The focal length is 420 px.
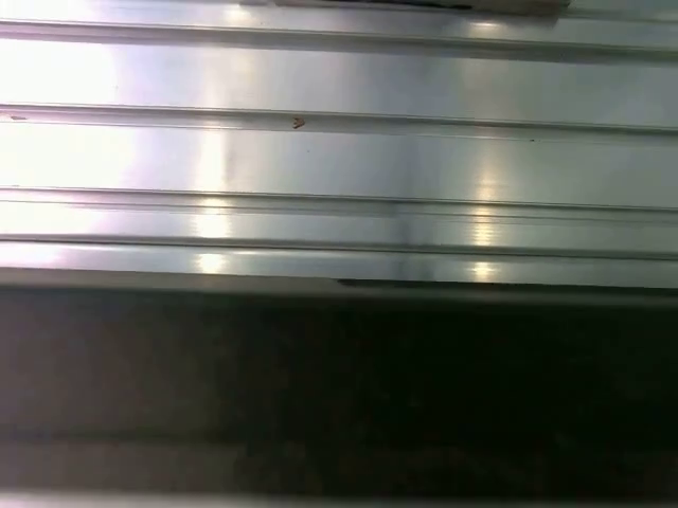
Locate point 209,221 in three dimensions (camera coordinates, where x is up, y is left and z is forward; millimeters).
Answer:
(19, 64, 212)

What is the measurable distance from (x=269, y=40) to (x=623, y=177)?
190mm

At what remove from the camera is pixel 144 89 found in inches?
7.84

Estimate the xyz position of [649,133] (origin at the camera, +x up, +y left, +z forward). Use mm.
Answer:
(62, -155, 205)

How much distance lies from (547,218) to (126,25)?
9.03 inches

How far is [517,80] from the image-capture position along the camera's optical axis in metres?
0.202

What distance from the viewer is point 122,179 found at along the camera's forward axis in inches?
8.14

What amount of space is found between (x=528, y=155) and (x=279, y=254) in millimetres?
134

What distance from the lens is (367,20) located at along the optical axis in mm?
203

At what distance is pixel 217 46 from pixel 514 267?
18.5 centimetres

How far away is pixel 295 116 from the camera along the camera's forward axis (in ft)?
0.662

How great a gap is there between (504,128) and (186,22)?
16.3 cm

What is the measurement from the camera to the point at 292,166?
0.680 feet

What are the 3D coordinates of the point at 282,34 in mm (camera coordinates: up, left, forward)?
(109, 26, 202)

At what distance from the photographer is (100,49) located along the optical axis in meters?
0.199

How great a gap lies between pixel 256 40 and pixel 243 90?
2.6 centimetres

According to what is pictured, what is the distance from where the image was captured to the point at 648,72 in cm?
20.5

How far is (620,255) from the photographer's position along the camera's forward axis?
219 mm
